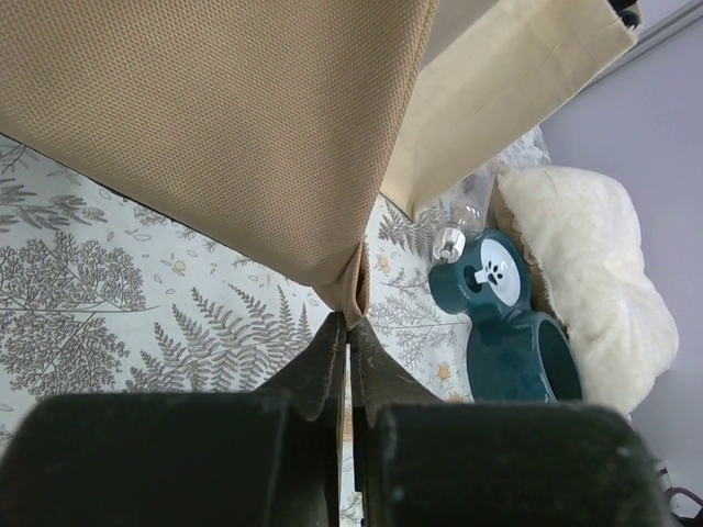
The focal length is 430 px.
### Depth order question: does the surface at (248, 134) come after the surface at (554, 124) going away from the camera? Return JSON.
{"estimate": false}

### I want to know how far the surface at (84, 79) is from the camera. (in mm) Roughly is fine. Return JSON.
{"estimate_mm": 91}

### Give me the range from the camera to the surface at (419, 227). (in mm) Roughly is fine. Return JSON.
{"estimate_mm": 511}

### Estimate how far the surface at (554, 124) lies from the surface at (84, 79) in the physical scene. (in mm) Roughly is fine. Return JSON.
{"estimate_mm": 1010}

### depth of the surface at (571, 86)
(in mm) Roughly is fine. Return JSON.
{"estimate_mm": 359}

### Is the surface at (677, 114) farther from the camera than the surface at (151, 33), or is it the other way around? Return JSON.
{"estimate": "surface at (677, 114)"}

